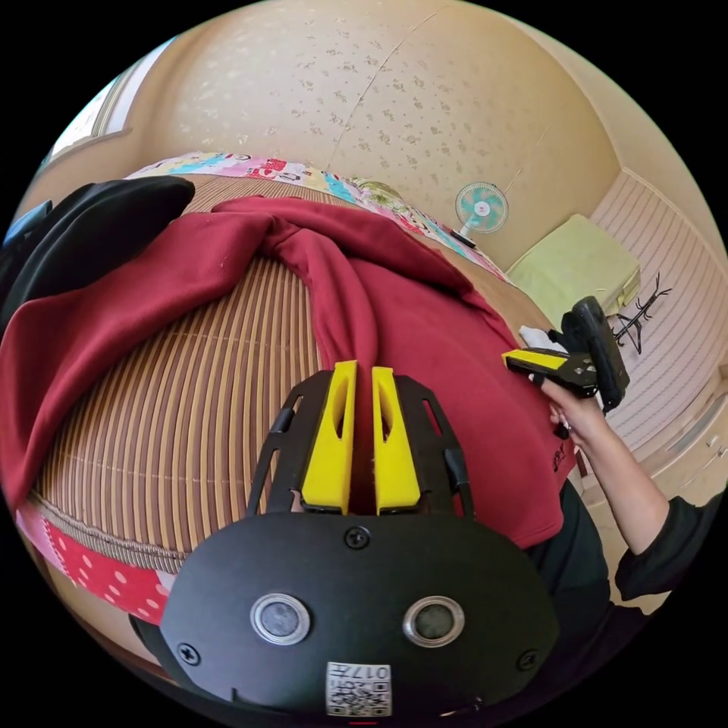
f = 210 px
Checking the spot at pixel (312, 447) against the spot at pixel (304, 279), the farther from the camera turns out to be the spot at pixel (304, 279).
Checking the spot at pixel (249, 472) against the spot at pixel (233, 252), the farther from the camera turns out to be the spot at pixel (233, 252).
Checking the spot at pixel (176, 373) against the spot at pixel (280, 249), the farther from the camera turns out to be the spot at pixel (280, 249).
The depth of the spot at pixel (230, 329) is 0.143 meters.
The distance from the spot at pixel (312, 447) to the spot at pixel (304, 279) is 0.192 meters.
